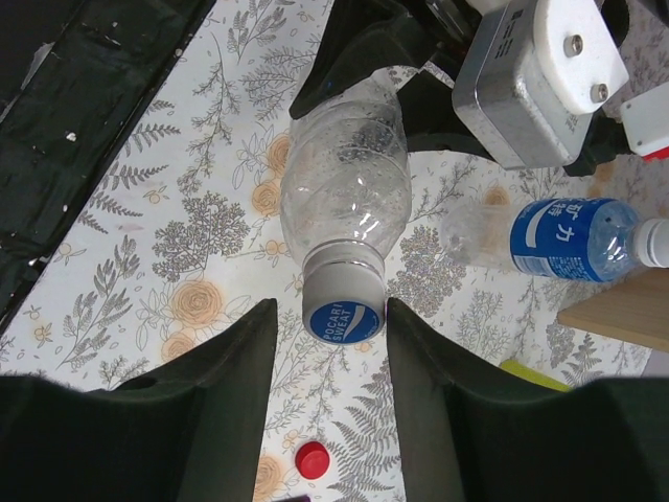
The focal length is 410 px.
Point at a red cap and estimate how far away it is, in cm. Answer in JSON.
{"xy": [312, 459], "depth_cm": 38.1}
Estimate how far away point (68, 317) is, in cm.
30.4
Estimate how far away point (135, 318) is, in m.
0.32
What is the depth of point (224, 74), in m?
0.33
